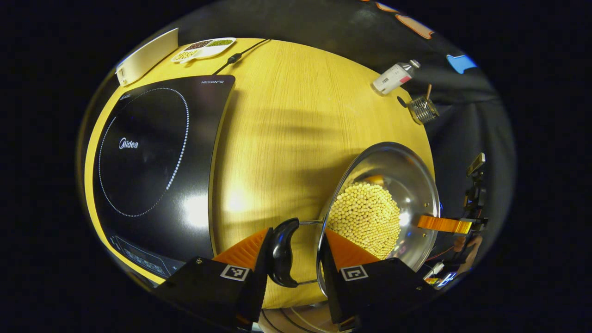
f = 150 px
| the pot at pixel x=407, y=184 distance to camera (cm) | 20.9 |
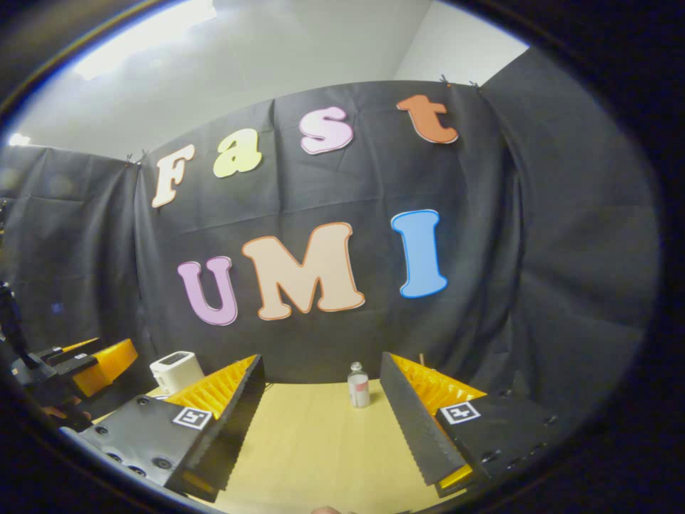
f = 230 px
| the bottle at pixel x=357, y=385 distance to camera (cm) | 57.9 |
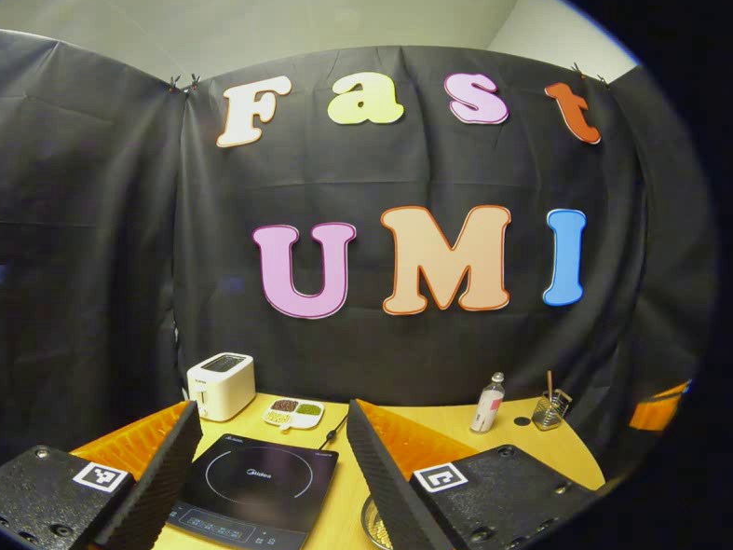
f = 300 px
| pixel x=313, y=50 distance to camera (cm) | 83.5 |
